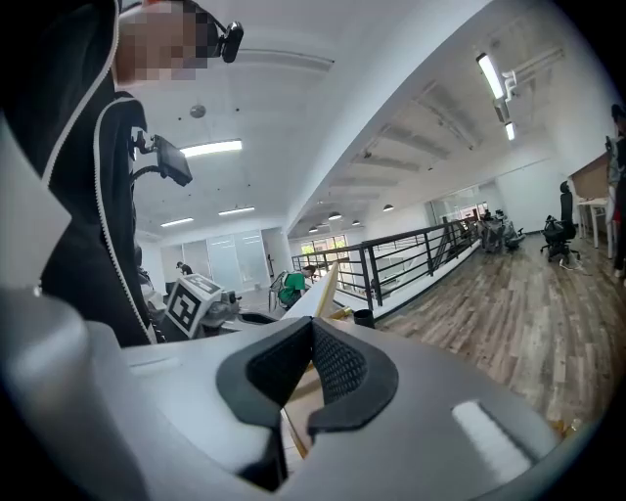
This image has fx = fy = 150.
When the spot at pixel [210, 250] and the spot at pixel [288, 164] are compared by distance to the camera, the closer is the spot at pixel [288, 164].
When the spot at pixel [231, 269] and the spot at pixel [190, 154] are compared by distance to the camera, the closer is the spot at pixel [190, 154].
When the spot at pixel [218, 208] and the spot at pixel [245, 116] are compared by distance to the camera, the closer is the spot at pixel [245, 116].
Straight-line distance, the spot at pixel [218, 235] to the spot at pixel [210, 250]: sixty-six centimetres.
The spot at pixel [218, 235] lies at roughly five hundred twenty-one centimetres from the camera.
The distance from the spot at pixel [218, 208] to the spot at pixel [245, 116] is four hundred sixteen centimetres.
The spot at pixel [231, 269] lies at a distance from the spot at pixel [288, 164] of about four hundred twenty-six centimetres.
